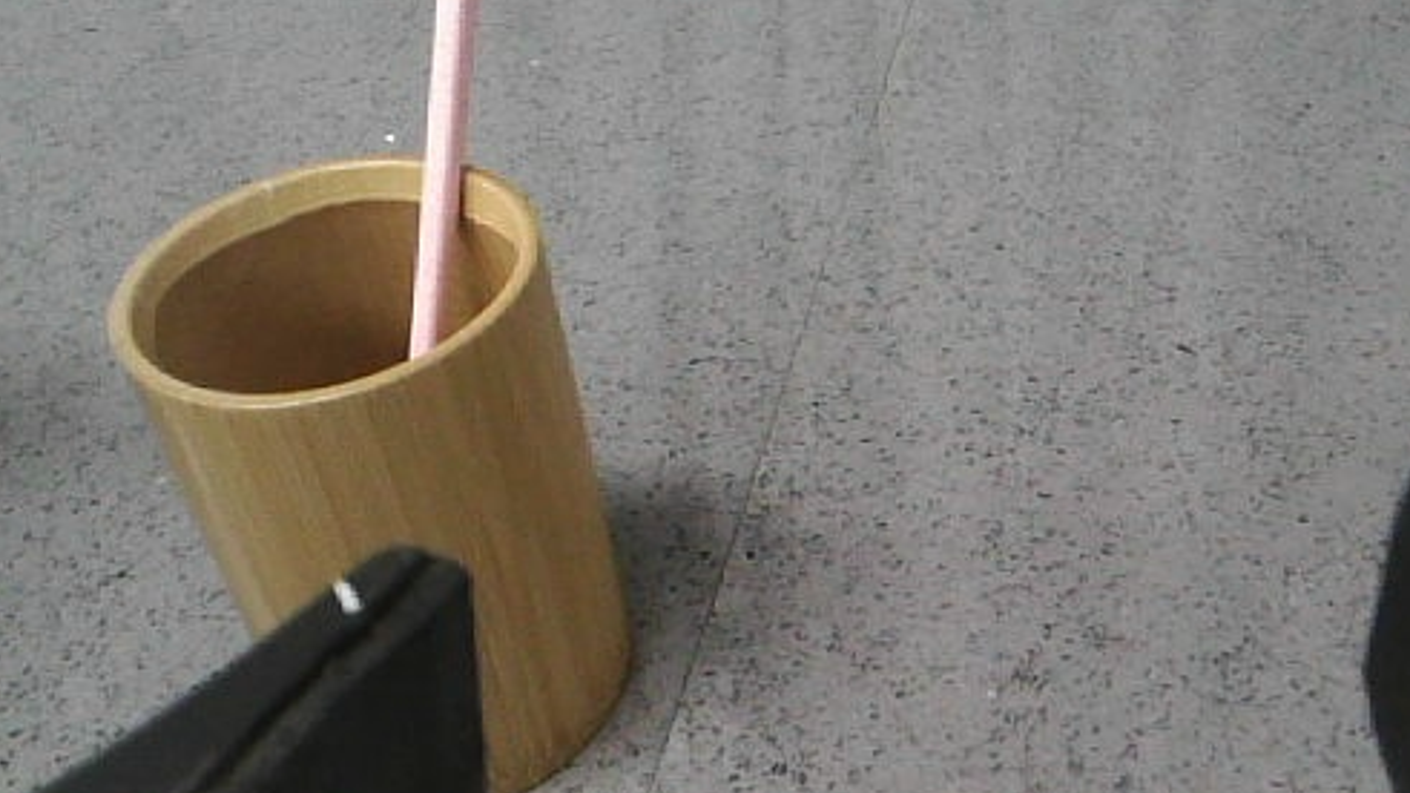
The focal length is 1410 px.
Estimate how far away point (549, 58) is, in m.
0.62
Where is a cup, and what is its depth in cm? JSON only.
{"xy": [325, 449], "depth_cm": 25.8}
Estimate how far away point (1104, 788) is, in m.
0.33
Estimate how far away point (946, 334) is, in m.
0.46
